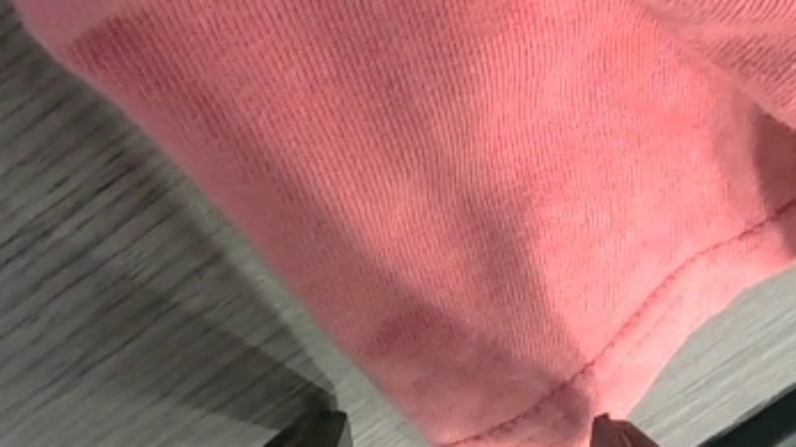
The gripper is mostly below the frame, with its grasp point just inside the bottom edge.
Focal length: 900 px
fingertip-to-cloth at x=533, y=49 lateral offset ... 0.9 cm to the right.
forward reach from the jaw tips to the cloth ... 0.6 cm.
